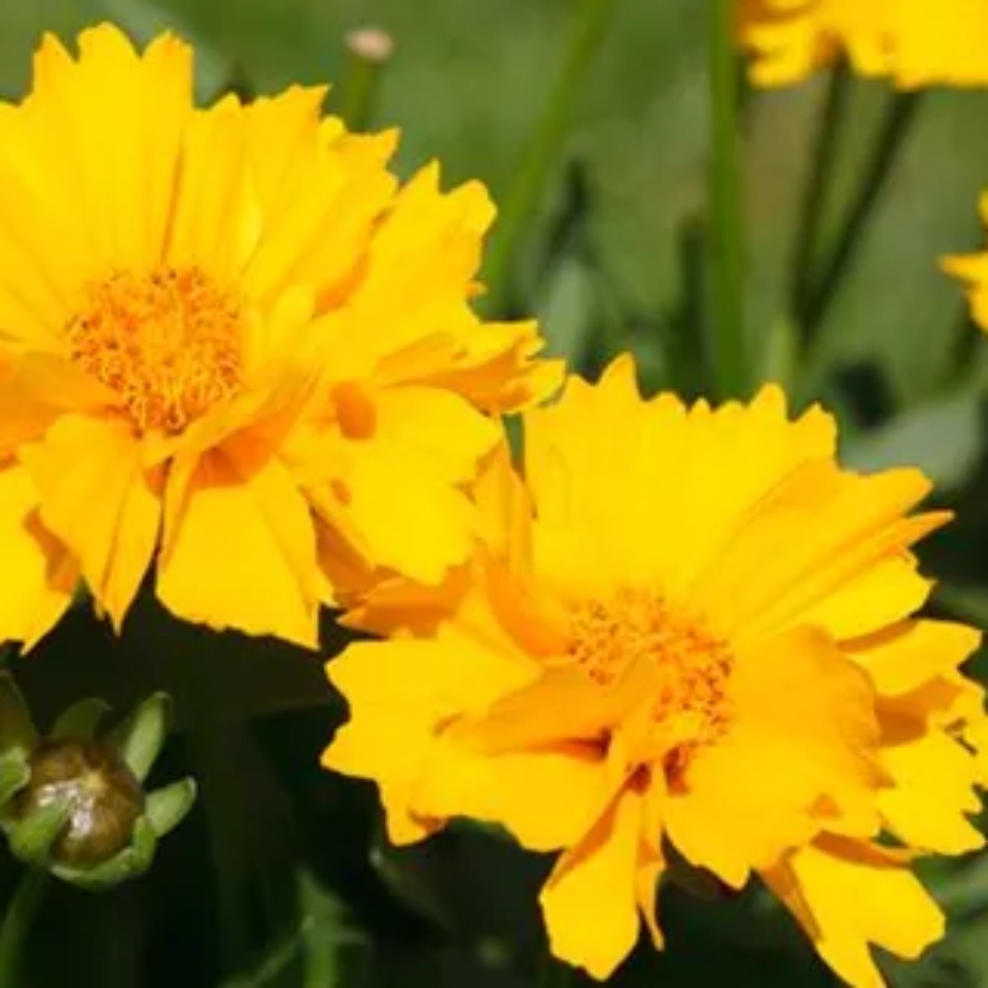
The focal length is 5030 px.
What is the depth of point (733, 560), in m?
0.316
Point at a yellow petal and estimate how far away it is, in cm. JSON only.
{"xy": [779, 757], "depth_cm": 30.8}
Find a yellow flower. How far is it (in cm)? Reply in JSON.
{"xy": [140, 362], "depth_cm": 31.2}
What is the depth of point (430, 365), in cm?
30.9
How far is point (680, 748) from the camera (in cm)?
31.3
